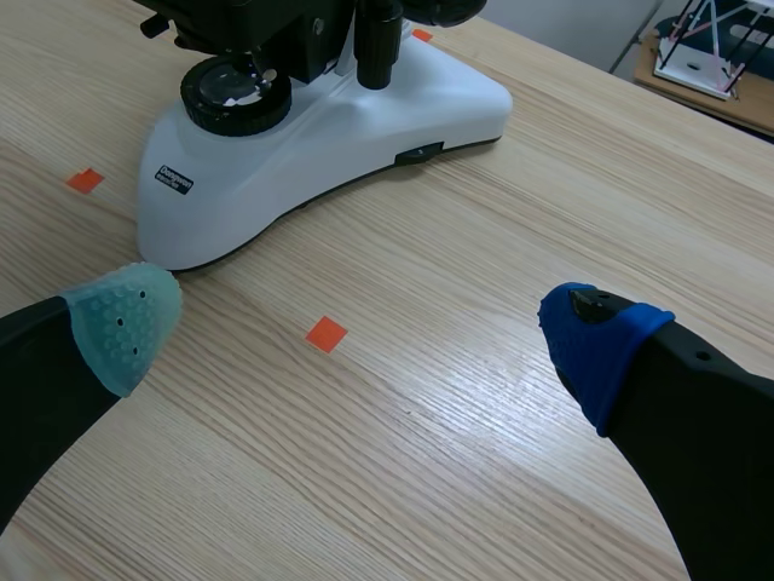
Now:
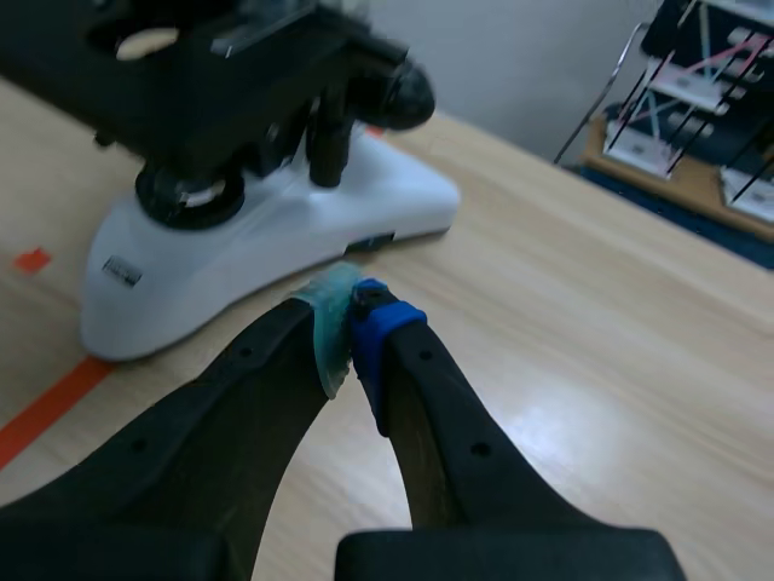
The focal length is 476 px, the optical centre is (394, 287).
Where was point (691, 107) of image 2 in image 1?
[757, 14]
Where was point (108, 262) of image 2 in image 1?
[159, 171]
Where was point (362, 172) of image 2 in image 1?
[410, 76]
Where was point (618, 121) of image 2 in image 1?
[672, 37]
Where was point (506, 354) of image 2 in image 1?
[563, 264]
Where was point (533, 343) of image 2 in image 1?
[592, 253]
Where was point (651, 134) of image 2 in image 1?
[709, 49]
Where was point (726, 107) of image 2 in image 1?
out of view
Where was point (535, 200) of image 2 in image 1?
[589, 109]
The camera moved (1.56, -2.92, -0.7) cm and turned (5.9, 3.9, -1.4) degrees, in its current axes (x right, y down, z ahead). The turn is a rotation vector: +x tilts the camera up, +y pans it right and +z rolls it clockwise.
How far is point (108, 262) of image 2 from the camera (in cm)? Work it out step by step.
Match in image 1: (159, 171)
Lens distortion: small
With the camera's turn undone = (159, 171) rotated by (-5.9, -3.9, 1.4) degrees = (125, 212)
Shift in y = 212 − 262 = -50 px
Pixels from centre = 212 − 287 = -75 px
Depth = (focal length × move down − pixels from centre × move ahead) / shift = (476 × (-2.92) − (-75) × (-0.7)) / (-50) = (-1389.92 − 52.5) / (-50) = -1442.42 / (-50) = 28.8 cm
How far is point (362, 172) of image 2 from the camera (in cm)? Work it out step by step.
Match in image 1: (410, 76)
Lens distortion: small
With the camera's turn undone = (410, 76) rotated by (-5.9, -3.9, 1.4) degrees = (382, 132)
Shift in y = 132 − 172 = -40 px
Pixels from centre = 132 − 287 = -155 px
Depth = (focal length × move down − pixels from centre × move ahead) / shift = (476 × (-2.92) − (-155) × (-0.7)) / (-40) = (-1389.92 − 108.5) / (-40) = -1498.42 / (-40) = 37.5 cm
